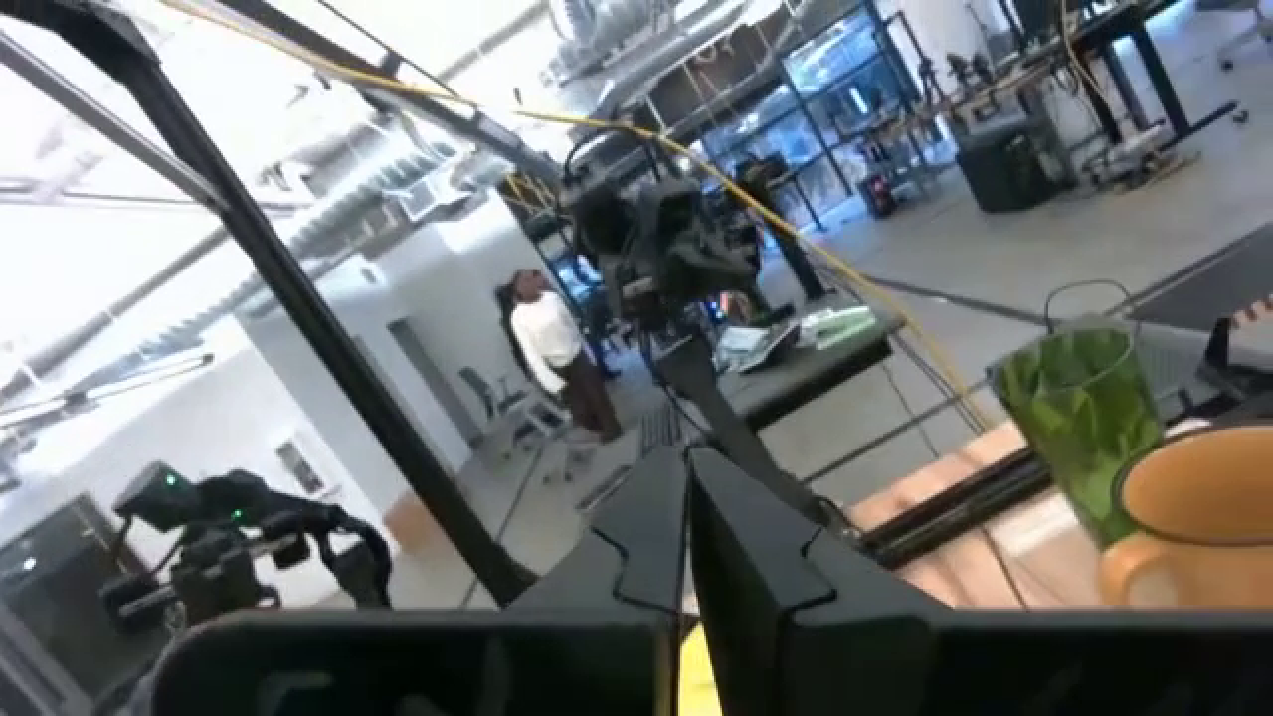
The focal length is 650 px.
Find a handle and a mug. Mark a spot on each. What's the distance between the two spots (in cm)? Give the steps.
Handle: at (1134, 555), depth ≈ 37.1 cm
Mug: at (1196, 488), depth ≈ 39.4 cm
Difference across the image ≈ 6.6 cm
Depth difference = 39.4 - 37.1 = 2.3 cm
Distance = √(difference across the image² + depth difference²) = √(6.6² + 2.3²) = 7.0 cm
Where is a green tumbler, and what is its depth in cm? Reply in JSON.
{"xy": [1071, 388], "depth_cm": 42.8}
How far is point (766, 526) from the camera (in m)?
0.077
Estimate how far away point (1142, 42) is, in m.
3.929
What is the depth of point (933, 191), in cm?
537.5
